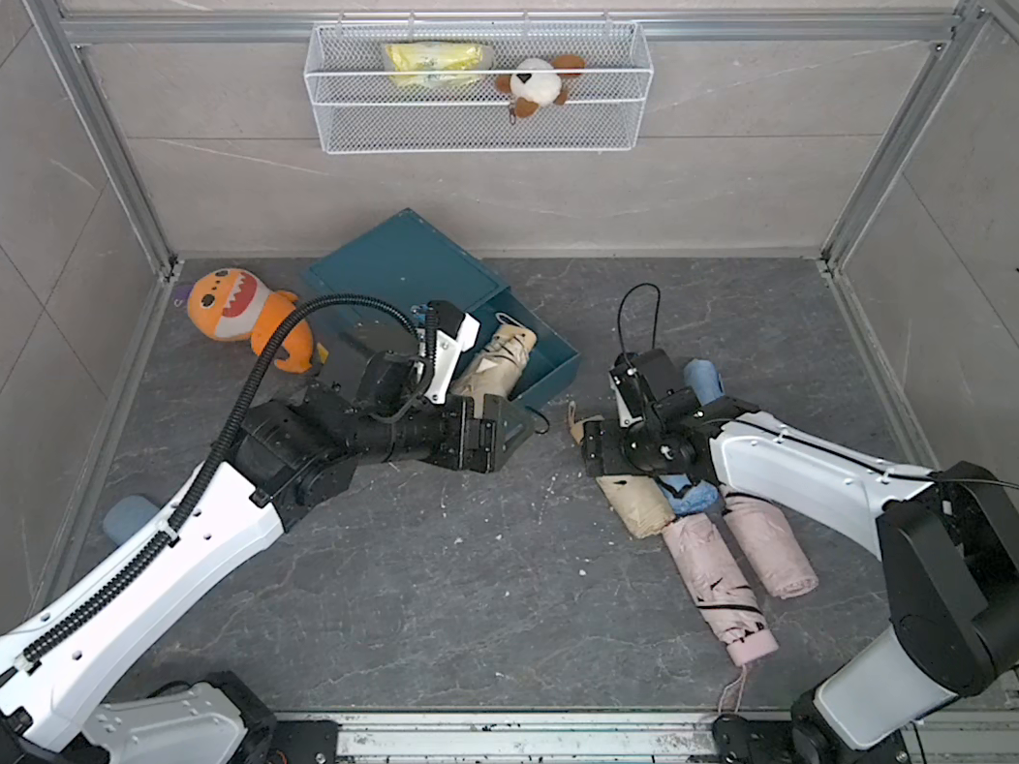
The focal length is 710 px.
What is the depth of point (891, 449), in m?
0.998
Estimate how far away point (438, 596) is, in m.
0.868
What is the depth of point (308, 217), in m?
1.197
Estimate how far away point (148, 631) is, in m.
0.441
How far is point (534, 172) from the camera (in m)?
1.127
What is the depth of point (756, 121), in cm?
106.7
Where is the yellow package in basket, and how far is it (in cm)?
(410, 62), 85.4 cm
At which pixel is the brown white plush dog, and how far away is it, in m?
(536, 82), 0.870 m
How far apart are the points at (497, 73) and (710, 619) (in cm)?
70.5
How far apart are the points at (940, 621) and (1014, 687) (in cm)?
54.3
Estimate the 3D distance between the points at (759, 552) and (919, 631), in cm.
40.4
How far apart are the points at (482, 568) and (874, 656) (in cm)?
44.8
